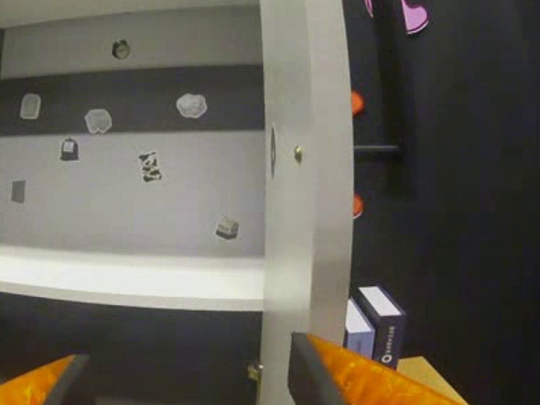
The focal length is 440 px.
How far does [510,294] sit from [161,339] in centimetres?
79.8

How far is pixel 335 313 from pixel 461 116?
0.874 metres

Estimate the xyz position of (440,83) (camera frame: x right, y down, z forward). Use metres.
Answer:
(0.398, -0.291, 0.895)

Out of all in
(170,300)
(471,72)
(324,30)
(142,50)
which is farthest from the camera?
(471,72)

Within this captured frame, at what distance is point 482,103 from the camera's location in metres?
0.898

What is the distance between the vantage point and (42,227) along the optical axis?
0.721 metres

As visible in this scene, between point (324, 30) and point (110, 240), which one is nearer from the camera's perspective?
point (324, 30)

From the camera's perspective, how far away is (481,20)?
892mm

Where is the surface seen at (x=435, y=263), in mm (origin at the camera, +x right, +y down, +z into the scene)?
(375, 158, 916)

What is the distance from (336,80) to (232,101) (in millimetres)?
572

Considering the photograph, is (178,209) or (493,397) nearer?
(178,209)

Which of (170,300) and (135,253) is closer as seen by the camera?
(170,300)

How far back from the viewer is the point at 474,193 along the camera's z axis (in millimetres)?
908

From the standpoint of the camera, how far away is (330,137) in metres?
0.166

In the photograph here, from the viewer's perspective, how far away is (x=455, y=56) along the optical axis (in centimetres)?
89.4

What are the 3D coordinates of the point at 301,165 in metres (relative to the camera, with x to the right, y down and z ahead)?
(0.015, -0.019, 0.198)

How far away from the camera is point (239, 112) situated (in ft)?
2.347

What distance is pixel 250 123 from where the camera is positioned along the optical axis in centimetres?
71.8

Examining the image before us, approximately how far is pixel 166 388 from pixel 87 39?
676 millimetres

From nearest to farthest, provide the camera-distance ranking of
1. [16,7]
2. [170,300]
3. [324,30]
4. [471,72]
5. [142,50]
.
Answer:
[324,30] < [170,300] < [16,7] < [142,50] < [471,72]

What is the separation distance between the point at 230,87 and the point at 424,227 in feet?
1.763

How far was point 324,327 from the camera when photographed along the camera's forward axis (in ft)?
0.571

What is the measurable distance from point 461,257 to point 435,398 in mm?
905
